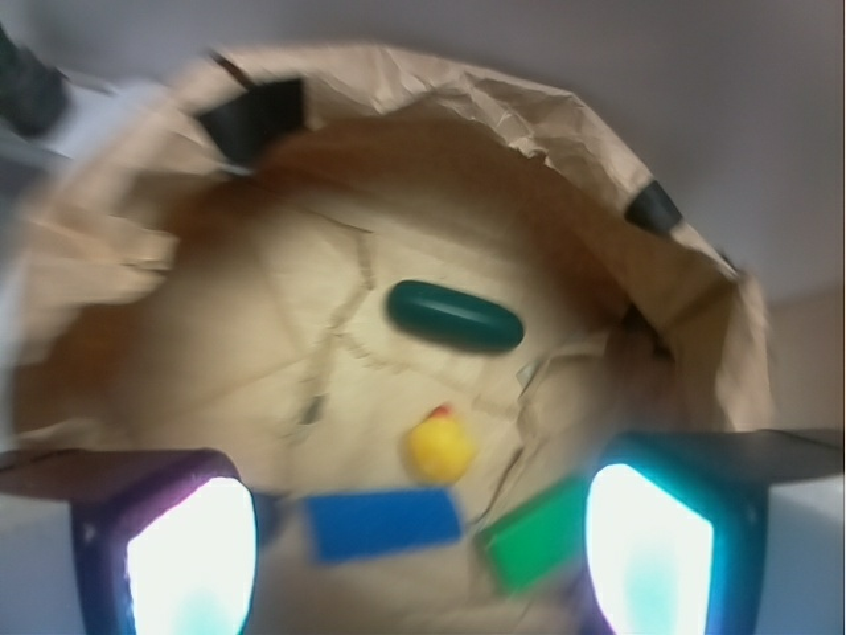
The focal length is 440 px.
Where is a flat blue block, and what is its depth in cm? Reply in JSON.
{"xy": [382, 524], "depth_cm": 20.1}
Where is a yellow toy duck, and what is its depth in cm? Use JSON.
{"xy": [442, 446], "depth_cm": 20.9}
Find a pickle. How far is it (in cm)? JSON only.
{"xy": [455, 315], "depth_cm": 22.3}
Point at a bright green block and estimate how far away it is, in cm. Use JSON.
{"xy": [529, 545], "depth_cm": 20.5}
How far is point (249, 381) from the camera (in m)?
0.213
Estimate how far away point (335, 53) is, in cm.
16.9
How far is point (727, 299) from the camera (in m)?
0.153
